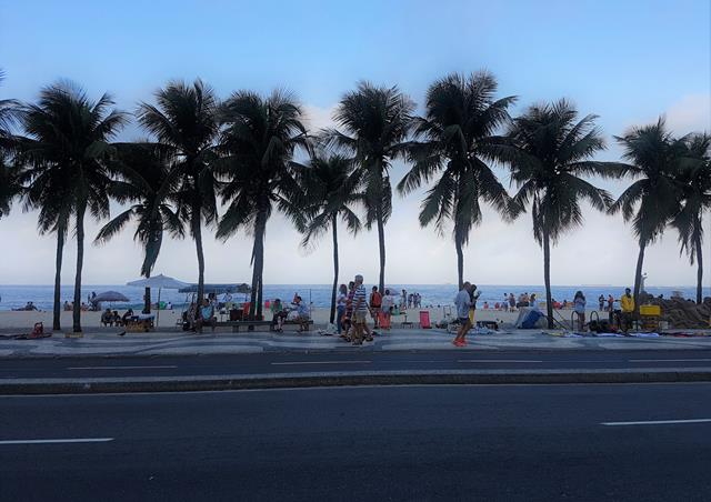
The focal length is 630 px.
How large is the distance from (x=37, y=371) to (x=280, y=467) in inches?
374

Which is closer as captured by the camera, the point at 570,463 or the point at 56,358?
the point at 570,463

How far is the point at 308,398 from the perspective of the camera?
9.77m

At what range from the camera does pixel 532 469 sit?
5.86 m

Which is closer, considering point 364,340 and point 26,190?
point 364,340

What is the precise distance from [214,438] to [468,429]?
292 cm

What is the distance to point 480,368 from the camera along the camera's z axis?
1323 centimetres

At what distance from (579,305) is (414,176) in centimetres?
875

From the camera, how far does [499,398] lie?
31.8ft

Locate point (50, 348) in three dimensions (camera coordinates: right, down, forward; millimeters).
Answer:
(-8885, 2832, 18469)

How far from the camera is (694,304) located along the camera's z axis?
28.1 meters

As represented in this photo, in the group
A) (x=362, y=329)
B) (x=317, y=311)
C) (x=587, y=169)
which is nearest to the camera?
(x=362, y=329)

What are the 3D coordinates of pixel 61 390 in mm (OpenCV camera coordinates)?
(-4878, 2315, 10523)

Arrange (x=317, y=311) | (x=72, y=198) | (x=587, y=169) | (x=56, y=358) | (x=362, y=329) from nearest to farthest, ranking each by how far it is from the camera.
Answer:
(x=56, y=358)
(x=362, y=329)
(x=72, y=198)
(x=587, y=169)
(x=317, y=311)

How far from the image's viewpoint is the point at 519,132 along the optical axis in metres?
29.0

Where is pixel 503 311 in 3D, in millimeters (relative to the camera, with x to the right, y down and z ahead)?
(11567, 4722, 49438)

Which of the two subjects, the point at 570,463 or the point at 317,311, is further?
the point at 317,311

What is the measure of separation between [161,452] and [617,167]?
1061 inches

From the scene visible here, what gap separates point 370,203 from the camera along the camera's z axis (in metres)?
29.1

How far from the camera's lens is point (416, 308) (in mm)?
58531

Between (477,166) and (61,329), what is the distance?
19216 mm

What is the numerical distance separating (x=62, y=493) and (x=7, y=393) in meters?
6.19

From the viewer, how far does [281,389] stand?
1077cm
